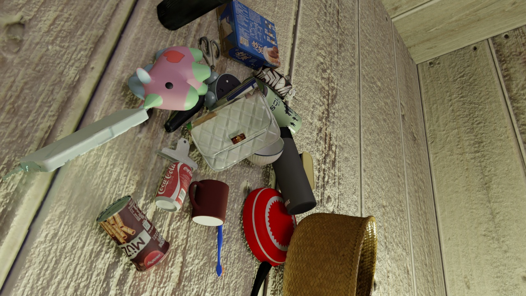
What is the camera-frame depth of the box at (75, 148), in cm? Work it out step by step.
Edges: (4, 179), (145, 109)
Physical size across the view ~ 24.7 cm
Apparent size = sqrt((145 - 4)**2 + (179 - 109)**2) = 157 px
Focal length ~ 380 px
Depth = focal length * physical size / apparent size = 380 * 24.7 / 157 = 59.8 cm
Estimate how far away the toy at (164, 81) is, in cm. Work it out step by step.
Edges: (130, 77), (209, 77)
Physical size across the view ~ 16.9 cm
Apparent size = 209 - 130 = 79 px
Depth = focal length * physical size / apparent size = 380 * 16.9 / 79 = 81.3 cm
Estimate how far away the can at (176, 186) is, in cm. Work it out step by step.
Edges: (182, 163), (164, 210)
Physical size across the view ~ 10.5 cm
Apparent size = sqrt((182 - 164)**2 + (210 - 163)**2) = 50 px
Depth = focal length * physical size / apparent size = 380 * 10.5 / 50 = 79.8 cm
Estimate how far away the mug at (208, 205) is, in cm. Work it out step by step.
Edges: (208, 179), (209, 226)
Physical size across the view ~ 10.2 cm
Apparent size = sqrt((209 - 208)**2 + (226 - 179)**2) = 47 px
Depth = focal length * physical size / apparent size = 380 * 10.2 / 47 = 82.5 cm
